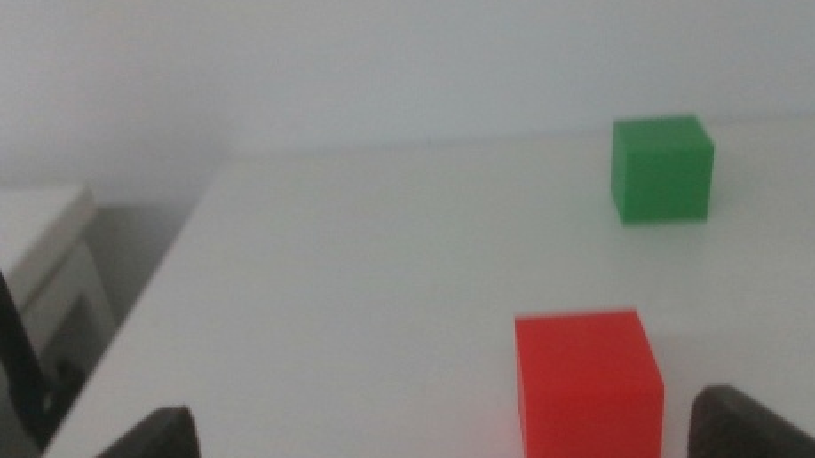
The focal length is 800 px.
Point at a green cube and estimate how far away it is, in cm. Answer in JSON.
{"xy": [661, 146], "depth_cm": 48.5}
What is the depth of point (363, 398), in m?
0.390
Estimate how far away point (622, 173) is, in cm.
49.6
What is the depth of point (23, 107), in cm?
63.3
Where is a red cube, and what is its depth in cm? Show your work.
Position in the image: (590, 382)
Edge pixels: (521, 402), (663, 394)
Size in the image = √((663 − 521)² + (402 − 394)²) = 142 px
Real size ≈ 5.3 cm
Distance = focal length × real size ÷ size in the image = 800 × 5.3 ÷ 142 = 29.9 cm
